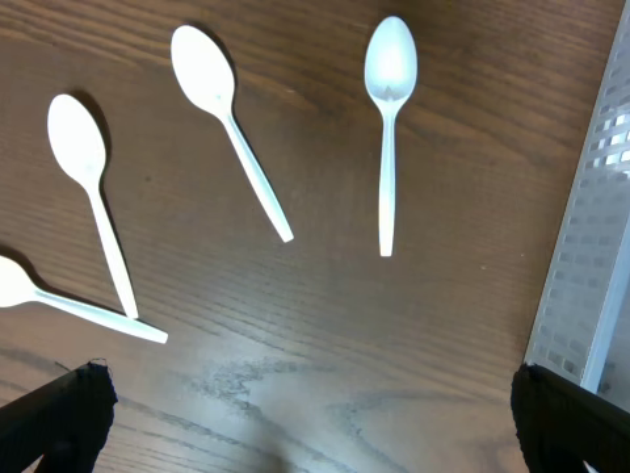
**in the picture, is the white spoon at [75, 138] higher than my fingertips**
Yes.

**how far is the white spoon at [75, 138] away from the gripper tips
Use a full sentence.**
The Euclidean distance from the gripper fingertips to the white spoon at [75, 138] is 28.9 cm.

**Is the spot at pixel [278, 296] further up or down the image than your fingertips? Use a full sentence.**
The spot at pixel [278, 296] is further up in the image.

